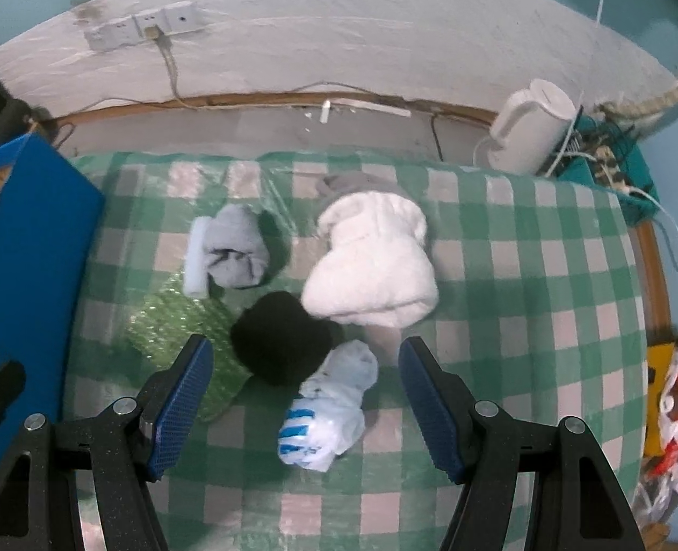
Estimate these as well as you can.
the white roll at x=196, y=259 camera depth (centimetres) = 24
the blue-striped sock at x=326, y=404 camera depth (centimetres) = 20
nearest to cam (the grey sock at x=235, y=254|the white towel at x=372, y=270) = white towel
camera-to-kettle at x=528, y=128 distance (centimetres) = 57
the black ball at x=280, y=340 depth (from camera) (centimetres) = 21
camera range to the green sponge at x=178, y=324 (centimetres) = 23
the spot at x=495, y=236 z distance from camera (centimetres) = 28
closest between the spot at x=165, y=430 and the spot at x=368, y=415 = spot at x=165, y=430
